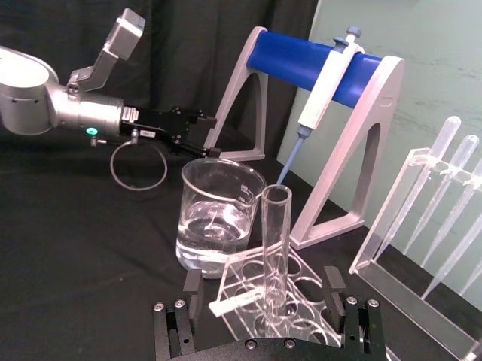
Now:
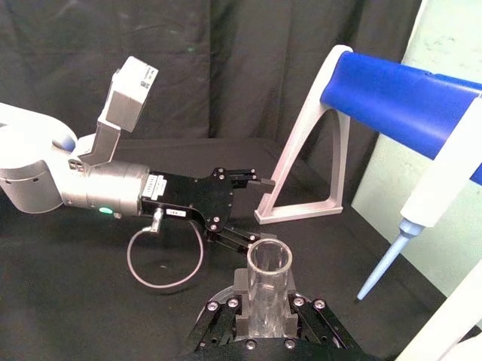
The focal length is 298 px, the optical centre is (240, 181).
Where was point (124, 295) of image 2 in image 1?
[105, 202]
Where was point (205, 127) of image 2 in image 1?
[147, 98]
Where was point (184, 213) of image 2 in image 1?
[153, 134]
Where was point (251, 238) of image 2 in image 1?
[204, 149]
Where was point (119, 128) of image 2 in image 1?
[117, 57]
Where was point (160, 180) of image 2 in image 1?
[134, 111]
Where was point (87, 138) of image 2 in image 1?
[82, 70]
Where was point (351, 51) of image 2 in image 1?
[266, 31]
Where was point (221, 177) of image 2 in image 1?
[178, 112]
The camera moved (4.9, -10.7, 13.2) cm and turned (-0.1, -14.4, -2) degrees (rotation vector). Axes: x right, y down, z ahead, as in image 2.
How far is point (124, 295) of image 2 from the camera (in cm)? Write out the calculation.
Same point in image 1: (105, 202)
Lens distortion: small
With the camera's turn undone = (105, 202) rotated by (0.1, 14.4, 2) degrees = (187, 197)
Disparity in y = 197 - 295 = -98 px
Pixels from centre = 197 - 181 = 16 px
Depth = (focal length * move down - pixels from centre * move ahead) / disparity = (298 * (-10.7) - 16 * 13.2) / (-98) = (-3188.6 - 211.2) / (-98) = -3399.8 / (-98) = 34.7 cm
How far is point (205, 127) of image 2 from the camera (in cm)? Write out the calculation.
Same point in image 1: (147, 98)
Lens distortion: small
With the camera's turn undone = (147, 98) rotated by (0.1, 14.4, 2) degrees = (227, 99)
Disparity in y = 99 - 127 = -28 px
Pixels from centre = 99 - 181 = -82 px
Depth = (focal length * move down - pixels from centre * move ahead) / disparity = (298 * (-10.7) - (-82) * 13.2) / (-28) = (-3188.6 - (-1082.4)) / (-28) = -2106.2 / (-28) = 75.2 cm
